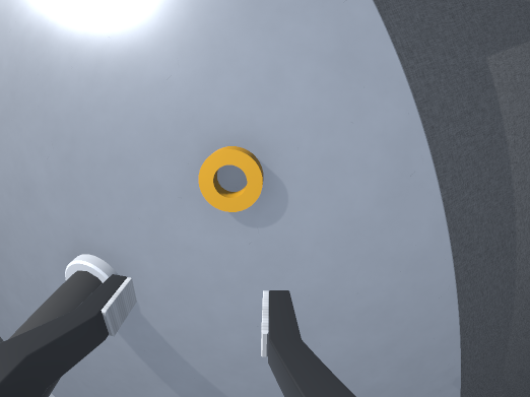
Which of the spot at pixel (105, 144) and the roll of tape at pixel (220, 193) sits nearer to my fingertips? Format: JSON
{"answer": "roll of tape"}

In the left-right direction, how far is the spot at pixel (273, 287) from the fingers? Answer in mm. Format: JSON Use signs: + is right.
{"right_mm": 29}

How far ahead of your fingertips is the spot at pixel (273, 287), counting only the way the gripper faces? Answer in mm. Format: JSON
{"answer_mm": 201}

